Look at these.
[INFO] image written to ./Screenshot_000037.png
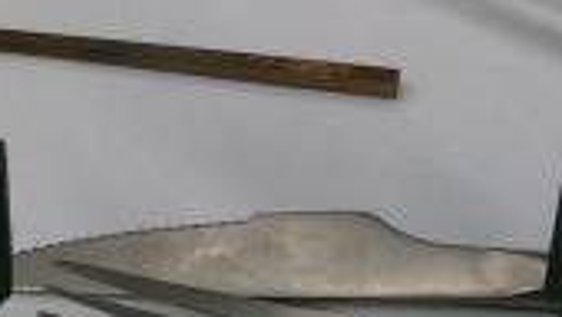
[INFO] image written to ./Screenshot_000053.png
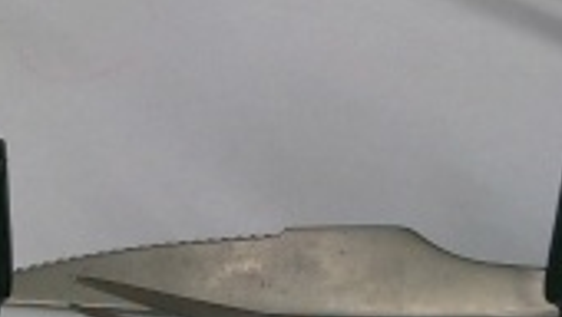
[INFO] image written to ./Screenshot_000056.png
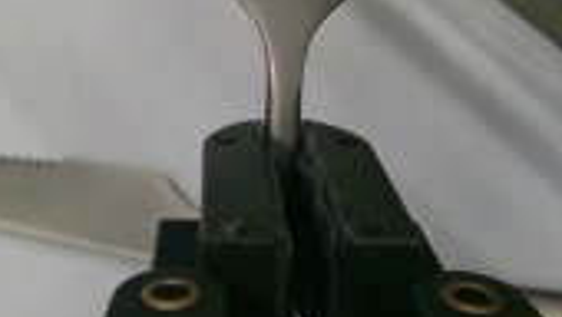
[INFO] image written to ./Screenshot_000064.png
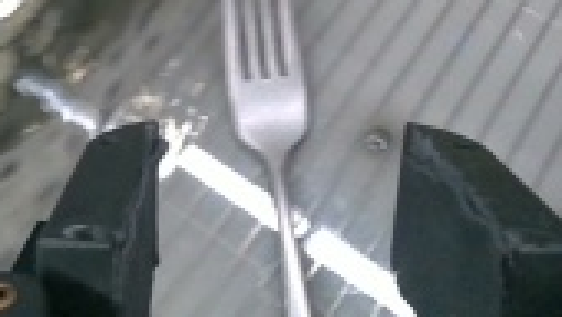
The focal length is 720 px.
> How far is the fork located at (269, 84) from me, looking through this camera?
23.2 cm.
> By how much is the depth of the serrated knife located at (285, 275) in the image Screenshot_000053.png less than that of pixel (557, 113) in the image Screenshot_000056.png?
3.7 cm.
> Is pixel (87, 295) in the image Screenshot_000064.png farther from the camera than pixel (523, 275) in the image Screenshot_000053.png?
No.
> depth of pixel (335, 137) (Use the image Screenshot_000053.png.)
16.8 cm.
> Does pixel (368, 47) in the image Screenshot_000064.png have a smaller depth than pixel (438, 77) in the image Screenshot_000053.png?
No.
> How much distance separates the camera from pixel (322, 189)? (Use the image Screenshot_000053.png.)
15.9 cm.
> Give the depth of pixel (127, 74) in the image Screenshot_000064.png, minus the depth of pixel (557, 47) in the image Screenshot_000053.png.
4.8 cm.
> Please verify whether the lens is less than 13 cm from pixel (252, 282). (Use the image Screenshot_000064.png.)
No.
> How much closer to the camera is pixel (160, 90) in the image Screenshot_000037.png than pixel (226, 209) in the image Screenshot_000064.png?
3.4 cm.
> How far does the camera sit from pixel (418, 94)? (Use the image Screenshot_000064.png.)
23.4 cm.
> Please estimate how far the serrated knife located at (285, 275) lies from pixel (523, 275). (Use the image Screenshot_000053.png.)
4.5 cm.
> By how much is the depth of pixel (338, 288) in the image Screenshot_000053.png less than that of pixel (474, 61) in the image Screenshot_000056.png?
4.3 cm.
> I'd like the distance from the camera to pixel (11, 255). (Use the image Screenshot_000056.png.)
16.3 cm.
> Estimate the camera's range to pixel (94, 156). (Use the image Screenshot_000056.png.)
17.3 cm.
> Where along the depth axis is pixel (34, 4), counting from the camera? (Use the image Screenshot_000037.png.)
20.4 cm.
